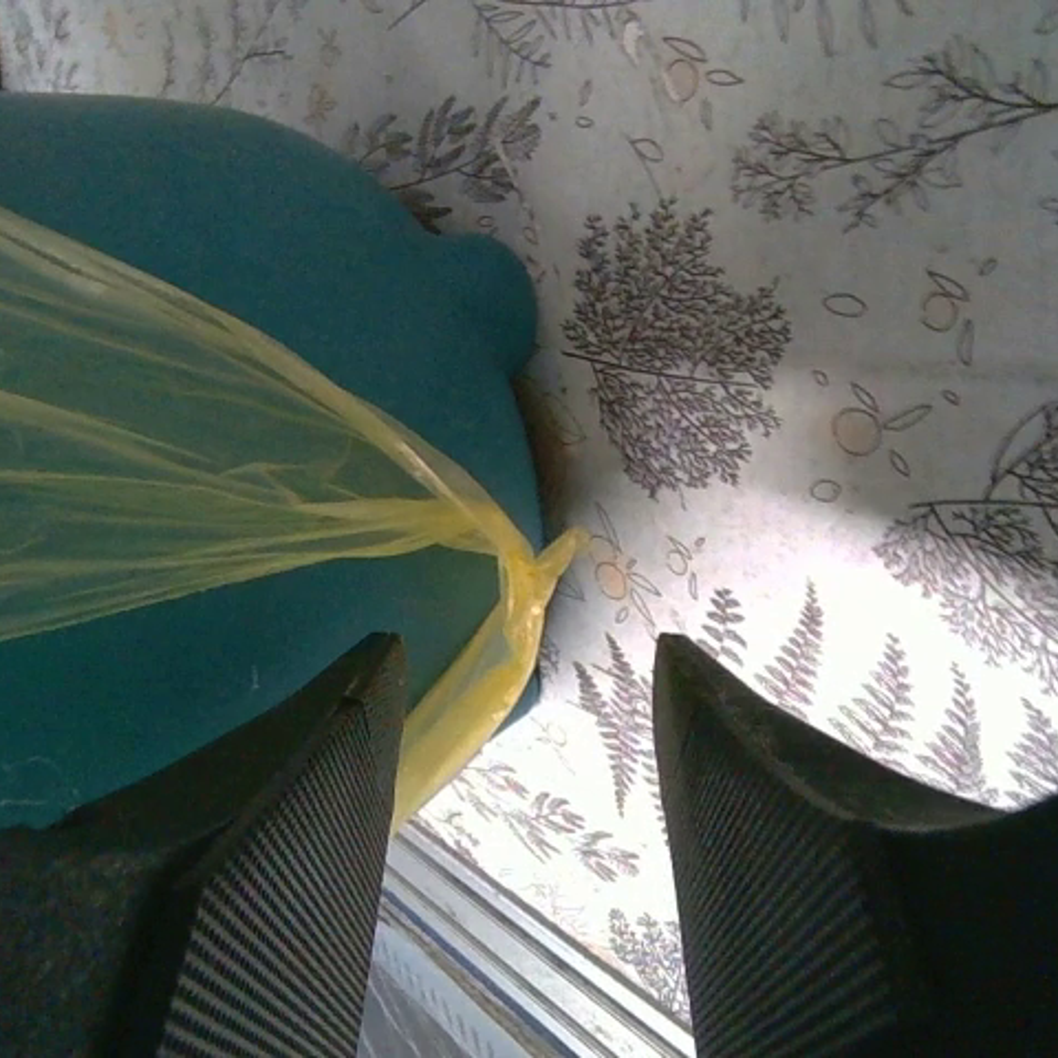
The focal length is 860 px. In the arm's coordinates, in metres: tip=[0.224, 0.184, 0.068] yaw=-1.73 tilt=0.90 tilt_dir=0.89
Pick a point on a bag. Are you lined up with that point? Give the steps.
Bag: pixel (60, 446)
Going straight down, the gripper lands at: (733, 537)
Gap right in the picture ≈ -0.028 m
Gap up in the picture ≈ 0.044 m
Picture right, in the arm's axes = (cos(yaw), sin(yaw)) = (cos(-1.73), sin(-1.73)) = (-0.159, -0.987)
Picture up, in the arm's axes = (-sin(yaw), cos(yaw)) = (0.987, -0.159)
Move = gap right * picture right + gap up * picture up = -0.028 * (-0.159, -0.987) + 0.044 * (0.987, -0.159) = (0.048, 0.021) m
Target = tip + move = (0.224, 0.184) + (0.048, 0.021) = (0.272, 0.205) m
Distance to move = sqrt(0.048^2 + 0.021^2) = 0.052 m
Lined up (within 0.02 m)? 0.052 >= 0.02, so no
